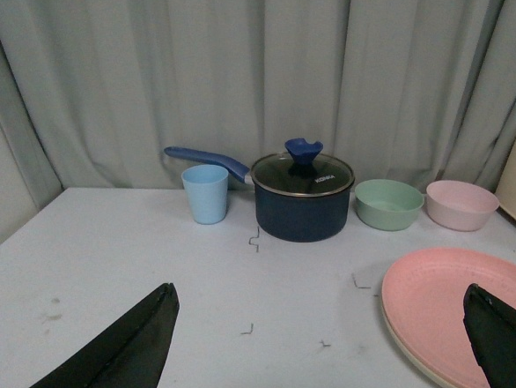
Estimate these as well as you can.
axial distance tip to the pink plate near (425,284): 0.277 m
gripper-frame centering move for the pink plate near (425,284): right: 0.183 m and down: 0.246 m
